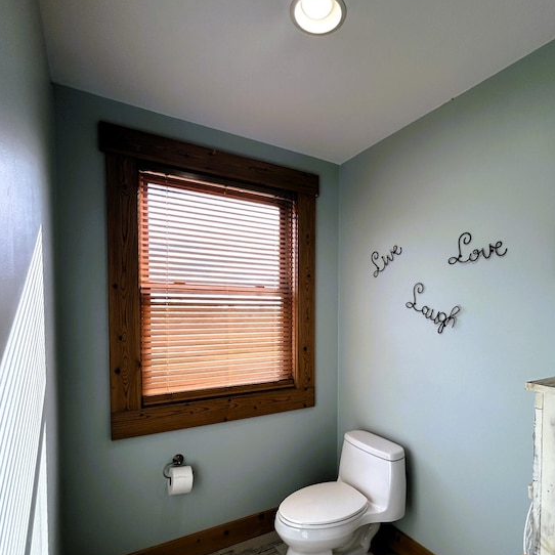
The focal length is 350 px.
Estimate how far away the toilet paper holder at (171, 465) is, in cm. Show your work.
Opposite edges: (181, 454), (165, 478)
True span ≈ 16.3 cm
Span in the image = √((181 - 165)² + (478 - 454)²) = 29 px
Depth = focal length × true span / span in the image = 350 × 16.3 / 29 = 196.7 cm
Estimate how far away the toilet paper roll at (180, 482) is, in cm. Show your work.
Opposite edges: (180, 465), (180, 495)
True span ≈ 15.6 cm
Span in the image = 495 - 465 = 30 px
Depth = focal length × true span / span in the image = 350 × 15.6 / 30 = 182.0 cm
